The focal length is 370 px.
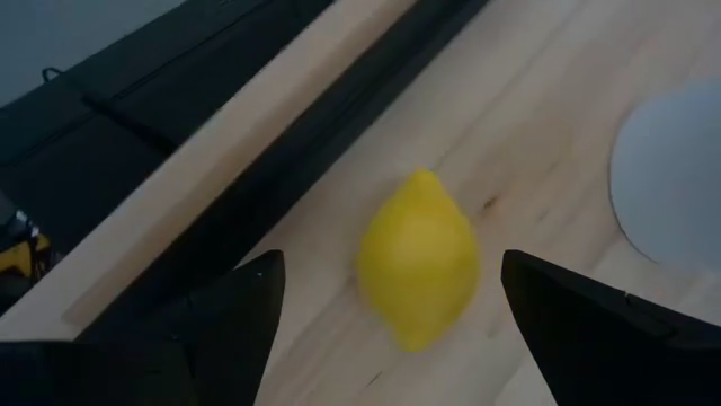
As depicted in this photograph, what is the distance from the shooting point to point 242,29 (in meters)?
0.400

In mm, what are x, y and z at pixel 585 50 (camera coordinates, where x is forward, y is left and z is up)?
(175, -108, 76)

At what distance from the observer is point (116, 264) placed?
4.48 inches

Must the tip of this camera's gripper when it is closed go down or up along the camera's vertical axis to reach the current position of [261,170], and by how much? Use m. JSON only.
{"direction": "up", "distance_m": 0.031}

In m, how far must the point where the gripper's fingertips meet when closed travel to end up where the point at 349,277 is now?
0.042

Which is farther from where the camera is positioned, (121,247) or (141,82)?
(141,82)

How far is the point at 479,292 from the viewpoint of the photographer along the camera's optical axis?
16.4 centimetres

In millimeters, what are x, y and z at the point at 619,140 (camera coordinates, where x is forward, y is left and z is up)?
(180, -127, 33)

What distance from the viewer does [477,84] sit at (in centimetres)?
16.0

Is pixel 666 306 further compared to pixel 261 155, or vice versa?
pixel 666 306

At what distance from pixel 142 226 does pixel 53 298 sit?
0.034 meters

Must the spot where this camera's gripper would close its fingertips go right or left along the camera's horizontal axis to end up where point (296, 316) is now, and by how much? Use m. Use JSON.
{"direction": "left", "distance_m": 0.036}

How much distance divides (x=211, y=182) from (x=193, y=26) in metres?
0.355

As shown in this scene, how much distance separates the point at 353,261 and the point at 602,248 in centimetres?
12.9

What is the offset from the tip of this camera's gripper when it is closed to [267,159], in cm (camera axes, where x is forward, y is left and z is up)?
(1.1, 4.2, 3.5)

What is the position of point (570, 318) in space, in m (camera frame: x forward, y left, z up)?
(0.078, -0.045, -0.024)

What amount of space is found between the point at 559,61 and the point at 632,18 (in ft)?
0.170

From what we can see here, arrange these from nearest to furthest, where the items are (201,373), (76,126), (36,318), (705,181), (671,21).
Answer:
(201,373) < (36,318) < (705,181) < (671,21) < (76,126)

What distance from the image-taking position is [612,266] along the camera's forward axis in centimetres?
18.4

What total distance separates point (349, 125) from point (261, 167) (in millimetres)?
33

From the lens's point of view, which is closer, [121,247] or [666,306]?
[121,247]

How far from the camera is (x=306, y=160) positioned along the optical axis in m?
0.122

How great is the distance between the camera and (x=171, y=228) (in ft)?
0.389

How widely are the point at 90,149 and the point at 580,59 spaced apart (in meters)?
0.433

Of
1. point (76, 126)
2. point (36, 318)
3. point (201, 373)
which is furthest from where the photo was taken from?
point (76, 126)

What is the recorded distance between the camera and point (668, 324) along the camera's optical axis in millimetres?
62

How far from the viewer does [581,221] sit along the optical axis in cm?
17.8
